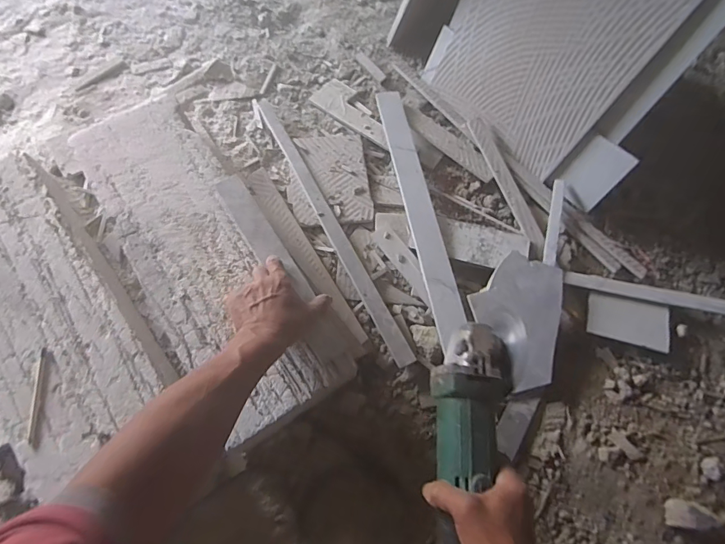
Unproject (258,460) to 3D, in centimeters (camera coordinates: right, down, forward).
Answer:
(-15.6, 28.2, 63.0)

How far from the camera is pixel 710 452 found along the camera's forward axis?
0.691m

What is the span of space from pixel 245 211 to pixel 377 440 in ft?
1.321

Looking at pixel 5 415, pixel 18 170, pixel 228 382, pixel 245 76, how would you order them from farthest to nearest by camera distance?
pixel 245 76, pixel 18 170, pixel 5 415, pixel 228 382

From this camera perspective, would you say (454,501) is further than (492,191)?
No

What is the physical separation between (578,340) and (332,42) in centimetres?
79.8

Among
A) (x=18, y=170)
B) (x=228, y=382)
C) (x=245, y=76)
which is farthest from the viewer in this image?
(x=245, y=76)

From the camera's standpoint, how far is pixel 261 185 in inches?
30.61

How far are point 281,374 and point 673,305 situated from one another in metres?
0.654

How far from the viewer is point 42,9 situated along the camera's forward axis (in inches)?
38.31

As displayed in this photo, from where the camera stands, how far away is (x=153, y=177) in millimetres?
681

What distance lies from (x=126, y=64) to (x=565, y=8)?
0.867 meters

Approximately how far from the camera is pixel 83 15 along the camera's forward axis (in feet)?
3.206

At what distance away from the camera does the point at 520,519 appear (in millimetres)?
398

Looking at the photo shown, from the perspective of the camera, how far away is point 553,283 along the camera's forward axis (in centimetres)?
73.6

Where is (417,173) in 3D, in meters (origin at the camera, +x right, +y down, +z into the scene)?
(0.101, -0.183, 0.802)

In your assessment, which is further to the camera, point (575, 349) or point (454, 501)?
point (575, 349)

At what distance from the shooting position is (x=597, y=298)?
2.468ft

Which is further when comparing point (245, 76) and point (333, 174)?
point (245, 76)

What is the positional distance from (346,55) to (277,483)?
0.862 m

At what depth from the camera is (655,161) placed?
0.892m

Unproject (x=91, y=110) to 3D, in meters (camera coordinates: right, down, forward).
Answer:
(-0.560, -0.333, 0.850)

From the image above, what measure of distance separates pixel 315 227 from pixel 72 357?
42.5cm
